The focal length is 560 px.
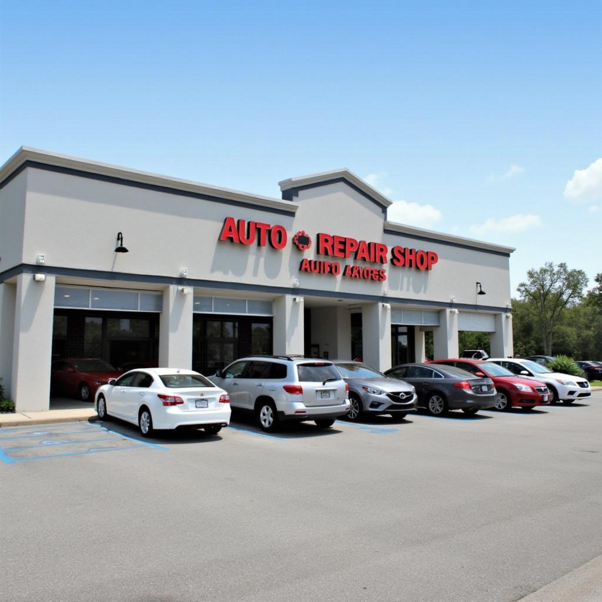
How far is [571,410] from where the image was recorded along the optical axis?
738 inches

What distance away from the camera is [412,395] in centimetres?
1488

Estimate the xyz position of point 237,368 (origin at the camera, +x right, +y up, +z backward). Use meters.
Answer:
(-1.66, -1.78, -14.70)

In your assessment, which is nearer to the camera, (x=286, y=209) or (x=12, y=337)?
(x=12, y=337)

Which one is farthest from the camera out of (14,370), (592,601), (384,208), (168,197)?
(384,208)

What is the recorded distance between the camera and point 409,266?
83.0ft

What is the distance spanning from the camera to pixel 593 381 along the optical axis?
36.8 m

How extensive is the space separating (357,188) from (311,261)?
4233 millimetres

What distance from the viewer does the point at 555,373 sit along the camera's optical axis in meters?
21.6

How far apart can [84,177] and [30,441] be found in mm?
8227

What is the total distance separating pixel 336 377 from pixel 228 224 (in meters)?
8.02

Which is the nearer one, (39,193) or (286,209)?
(39,193)

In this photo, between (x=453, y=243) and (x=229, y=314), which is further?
(x=453, y=243)

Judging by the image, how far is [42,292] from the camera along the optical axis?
610 inches

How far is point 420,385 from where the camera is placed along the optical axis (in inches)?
668

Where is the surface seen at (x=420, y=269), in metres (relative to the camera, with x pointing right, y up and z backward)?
(5.52, 1.45, -25.86)

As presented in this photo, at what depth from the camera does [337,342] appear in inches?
1071

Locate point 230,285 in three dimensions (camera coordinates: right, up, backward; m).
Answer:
(-2.44, 0.54, -19.28)

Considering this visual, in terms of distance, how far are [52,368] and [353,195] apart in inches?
527

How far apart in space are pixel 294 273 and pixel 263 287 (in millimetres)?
1582

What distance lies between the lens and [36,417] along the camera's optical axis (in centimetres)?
1408

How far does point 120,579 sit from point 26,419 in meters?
10.5

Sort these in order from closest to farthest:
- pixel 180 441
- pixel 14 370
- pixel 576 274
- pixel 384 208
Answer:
pixel 180 441
pixel 14 370
pixel 384 208
pixel 576 274
